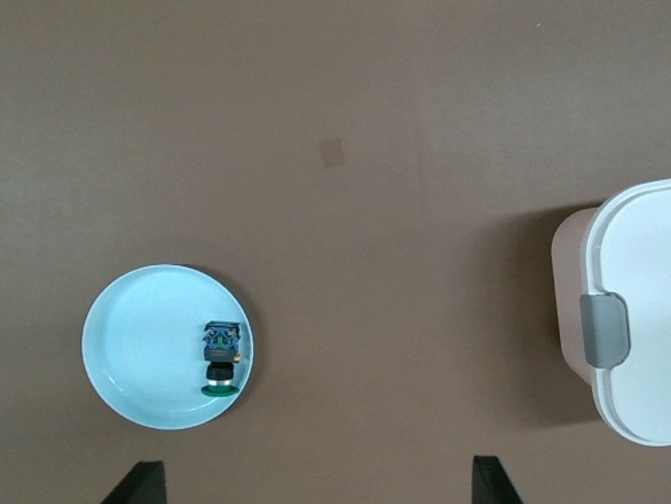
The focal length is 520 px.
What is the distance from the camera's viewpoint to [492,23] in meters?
0.568

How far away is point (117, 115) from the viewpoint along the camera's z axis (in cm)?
57.2

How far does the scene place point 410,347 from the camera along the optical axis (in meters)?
0.592

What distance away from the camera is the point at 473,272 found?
587 millimetres

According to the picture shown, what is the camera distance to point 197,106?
1.877 ft

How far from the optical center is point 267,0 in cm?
56.5

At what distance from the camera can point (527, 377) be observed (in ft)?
1.953

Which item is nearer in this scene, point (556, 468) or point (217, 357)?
point (217, 357)

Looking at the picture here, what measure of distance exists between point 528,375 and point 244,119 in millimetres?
435

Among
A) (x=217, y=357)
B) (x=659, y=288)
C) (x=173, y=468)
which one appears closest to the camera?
(x=659, y=288)

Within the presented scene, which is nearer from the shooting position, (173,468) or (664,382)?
(664,382)

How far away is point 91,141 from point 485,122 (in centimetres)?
43.1

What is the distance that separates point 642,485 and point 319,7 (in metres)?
0.675

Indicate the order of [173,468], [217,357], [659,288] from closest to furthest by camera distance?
[659,288] < [217,357] < [173,468]

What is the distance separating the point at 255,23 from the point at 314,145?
5.62 inches

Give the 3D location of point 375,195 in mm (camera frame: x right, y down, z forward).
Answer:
(45, -63, 580)

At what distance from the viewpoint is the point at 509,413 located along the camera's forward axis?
0.598 metres

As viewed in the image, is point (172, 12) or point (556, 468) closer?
point (172, 12)

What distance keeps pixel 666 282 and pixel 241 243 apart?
0.418m

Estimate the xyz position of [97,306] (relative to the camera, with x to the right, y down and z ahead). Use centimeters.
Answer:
(-25.8, 5.9, 56.9)

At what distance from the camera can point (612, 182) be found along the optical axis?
0.580m

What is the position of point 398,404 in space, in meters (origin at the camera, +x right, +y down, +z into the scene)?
(0.074, 0.177, 0.597)

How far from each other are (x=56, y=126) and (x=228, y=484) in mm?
444
